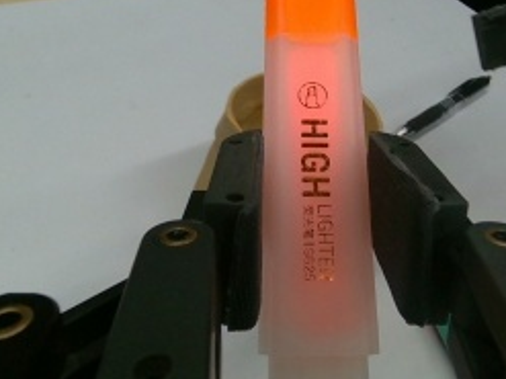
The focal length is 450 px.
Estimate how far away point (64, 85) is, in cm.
29.4
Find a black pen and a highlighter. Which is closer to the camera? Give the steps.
Black pen: pixel (470, 89), depth ≈ 38.2 cm
Highlighter: pixel (318, 320), depth ≈ 8.8 cm
Comparison: 8.8 < 38.2
Answer: highlighter
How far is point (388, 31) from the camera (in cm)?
44.1
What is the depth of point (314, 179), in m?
0.094
